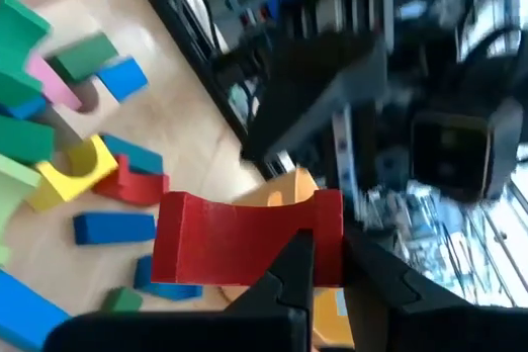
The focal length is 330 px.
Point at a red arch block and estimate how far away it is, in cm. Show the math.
Location: (222, 241)
Endpoints: (156, 238), (342, 238)
Size in pixels = 342 − 156 = 186 px
True size ≈ 6.1 cm
Depth = focal length × true size / size in pixels = 330 × 6.1 / 186 = 10.8 cm
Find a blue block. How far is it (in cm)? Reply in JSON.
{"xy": [6, 309], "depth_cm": 18.5}
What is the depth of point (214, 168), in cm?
47.4
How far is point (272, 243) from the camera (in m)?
0.112
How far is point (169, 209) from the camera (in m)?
0.109
